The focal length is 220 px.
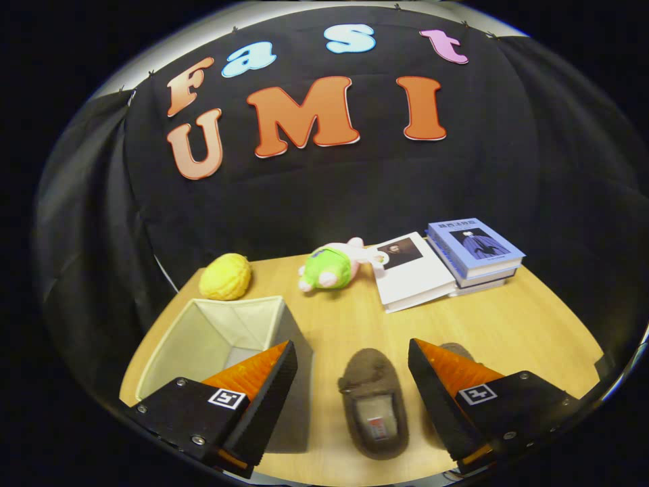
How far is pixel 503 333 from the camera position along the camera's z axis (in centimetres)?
26.3

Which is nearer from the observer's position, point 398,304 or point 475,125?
point 398,304

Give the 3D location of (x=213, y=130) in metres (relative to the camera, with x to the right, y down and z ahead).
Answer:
(-0.420, -0.468, 0.634)

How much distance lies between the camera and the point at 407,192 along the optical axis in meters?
0.684

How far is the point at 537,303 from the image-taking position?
0.287m

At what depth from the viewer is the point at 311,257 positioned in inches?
19.68

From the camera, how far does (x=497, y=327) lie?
0.928 ft

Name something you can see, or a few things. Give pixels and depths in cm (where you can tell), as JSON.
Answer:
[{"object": "fabric storage box", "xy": [230, 328], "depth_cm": 32.9}, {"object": "brown slipper", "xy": [374, 399]}, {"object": "yellow plush toy", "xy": [225, 276], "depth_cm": 55.5}, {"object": "wooden table", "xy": [521, 325], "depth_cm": 26.0}, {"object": "white book", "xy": [413, 270], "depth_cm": 45.0}]

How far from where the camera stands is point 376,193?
69.9 centimetres

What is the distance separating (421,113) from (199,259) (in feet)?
3.595

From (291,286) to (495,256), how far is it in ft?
1.675

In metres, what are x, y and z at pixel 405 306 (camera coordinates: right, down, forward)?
(0.162, 0.146, 0.412)

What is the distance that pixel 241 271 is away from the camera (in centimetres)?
58.7

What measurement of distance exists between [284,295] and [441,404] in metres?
0.521

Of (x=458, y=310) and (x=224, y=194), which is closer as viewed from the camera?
(x=458, y=310)

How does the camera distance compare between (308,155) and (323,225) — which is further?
(323,225)

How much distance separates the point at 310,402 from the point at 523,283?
536 mm

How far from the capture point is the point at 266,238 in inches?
32.05
